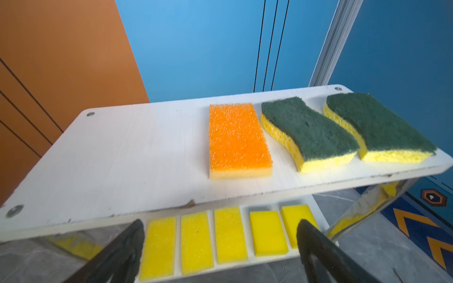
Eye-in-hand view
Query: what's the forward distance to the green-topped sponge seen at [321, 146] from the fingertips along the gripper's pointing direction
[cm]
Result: The green-topped sponge seen at [321, 146] is 8.9 cm ahead.
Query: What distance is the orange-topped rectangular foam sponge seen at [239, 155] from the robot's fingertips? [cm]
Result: 8.8 cm, roughly.
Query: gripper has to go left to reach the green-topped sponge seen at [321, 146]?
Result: No
